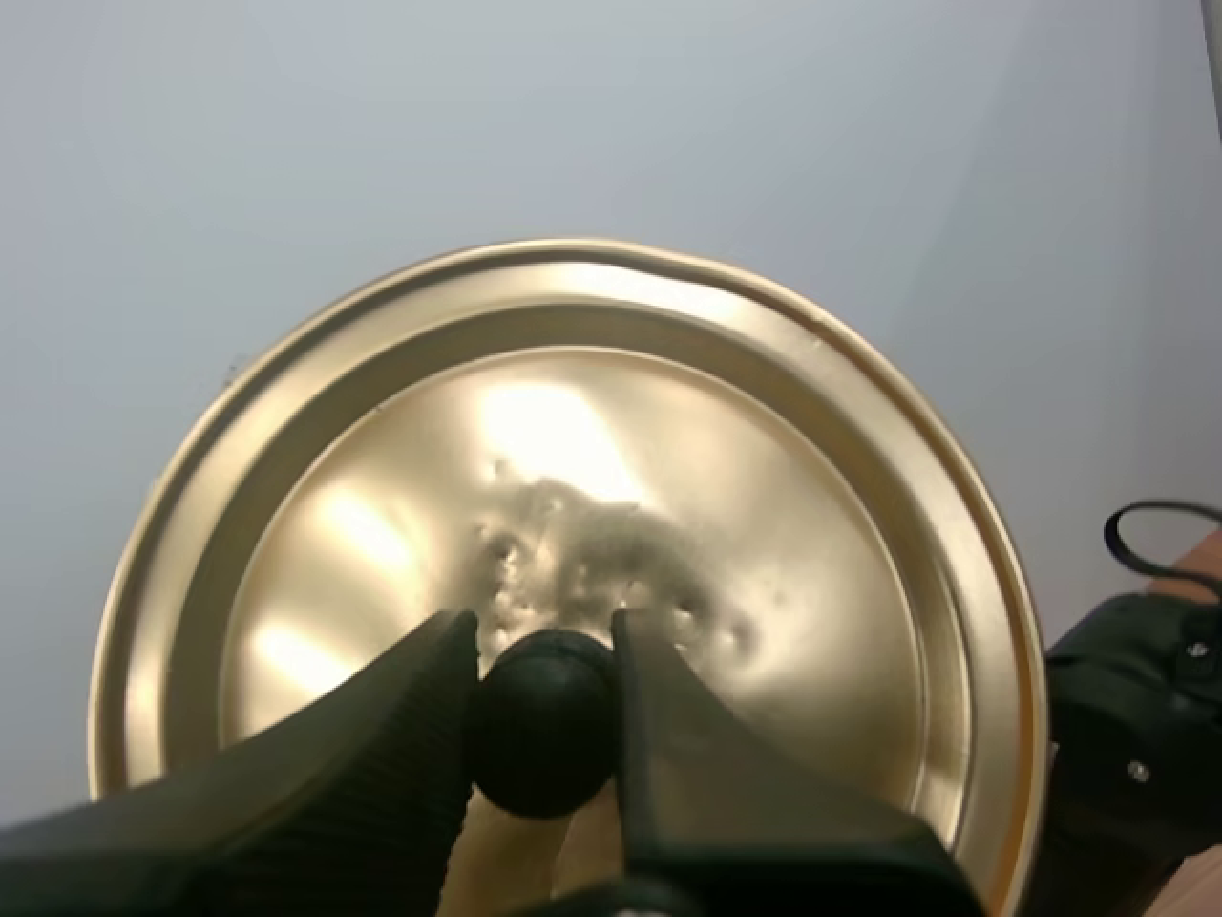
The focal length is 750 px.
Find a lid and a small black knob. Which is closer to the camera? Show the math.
Lid: at (531, 434), depth ≈ 14.7 cm
Small black knob: at (541, 730), depth ≈ 11.1 cm
Depths: 11.1 < 14.7
Closer: small black knob
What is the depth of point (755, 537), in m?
0.143
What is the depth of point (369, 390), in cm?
14.6
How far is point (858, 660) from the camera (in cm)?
14.0
